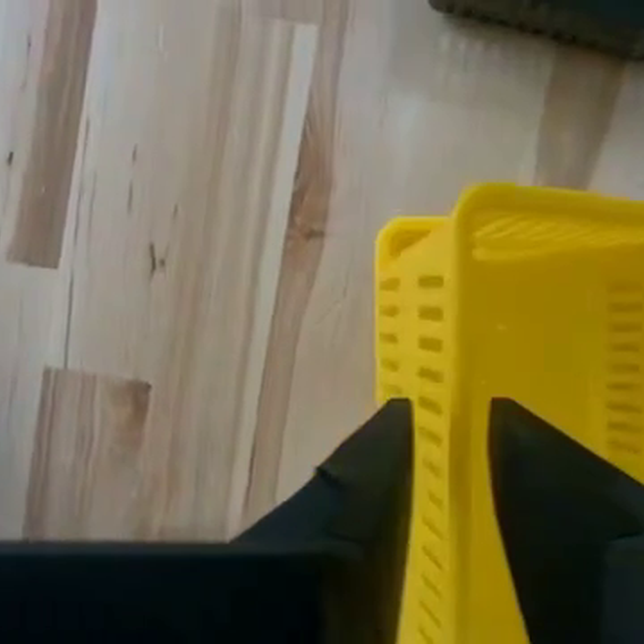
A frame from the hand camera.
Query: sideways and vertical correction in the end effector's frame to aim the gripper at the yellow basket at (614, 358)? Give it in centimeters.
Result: The in-plane displacement from the gripper axis to the yellow basket at (614, 358) amounts to 6.2 centimeters right and 2.4 centimeters down.
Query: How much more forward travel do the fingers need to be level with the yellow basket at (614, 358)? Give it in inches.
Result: Estimated 3.5 inches.
